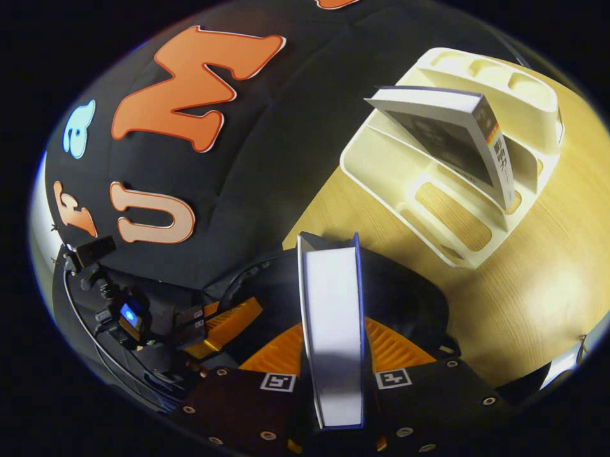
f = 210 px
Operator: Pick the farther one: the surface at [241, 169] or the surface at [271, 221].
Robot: The surface at [271, 221].
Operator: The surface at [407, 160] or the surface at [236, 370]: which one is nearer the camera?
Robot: The surface at [236, 370].
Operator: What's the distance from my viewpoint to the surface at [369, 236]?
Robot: 45.8 centimetres.
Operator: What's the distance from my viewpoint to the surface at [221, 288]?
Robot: 91.3 centimetres.
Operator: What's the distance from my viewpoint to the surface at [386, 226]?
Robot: 41.9 centimetres.
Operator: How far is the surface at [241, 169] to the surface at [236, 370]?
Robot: 51.5 centimetres.
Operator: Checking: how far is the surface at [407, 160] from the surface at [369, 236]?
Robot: 22.0 centimetres.
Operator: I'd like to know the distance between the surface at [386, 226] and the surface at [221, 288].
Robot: 84.4 centimetres.
